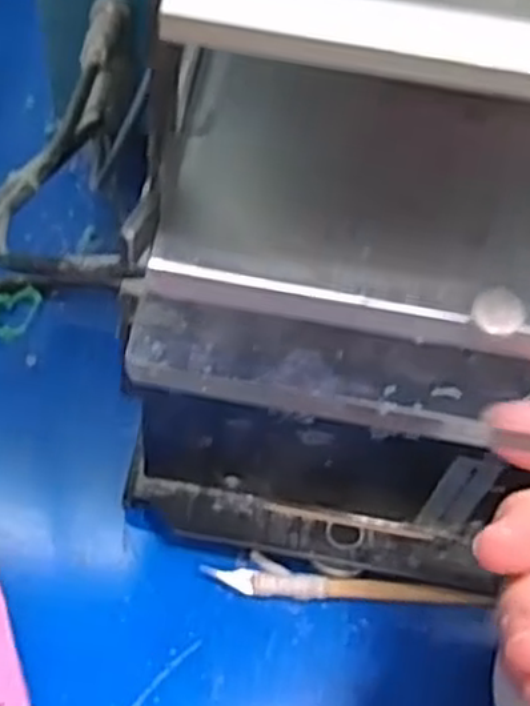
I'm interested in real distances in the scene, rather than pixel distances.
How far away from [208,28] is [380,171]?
0.075 m

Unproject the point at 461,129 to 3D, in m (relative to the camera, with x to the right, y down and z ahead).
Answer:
(0.048, -0.054, 0.250)

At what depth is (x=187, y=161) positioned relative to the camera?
23.8cm

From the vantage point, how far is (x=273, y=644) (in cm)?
32.4

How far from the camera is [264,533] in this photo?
333 millimetres

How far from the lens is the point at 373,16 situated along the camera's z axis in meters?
0.186

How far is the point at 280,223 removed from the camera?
229mm

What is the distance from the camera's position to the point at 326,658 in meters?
0.324

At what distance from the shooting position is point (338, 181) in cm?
23.6

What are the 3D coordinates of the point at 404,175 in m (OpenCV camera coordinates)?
(0.033, -0.041, 0.239)

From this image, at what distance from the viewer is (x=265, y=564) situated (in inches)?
13.45

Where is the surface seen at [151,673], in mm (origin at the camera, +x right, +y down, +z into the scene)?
(-39, 109, 316)

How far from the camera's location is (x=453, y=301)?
0.724 ft
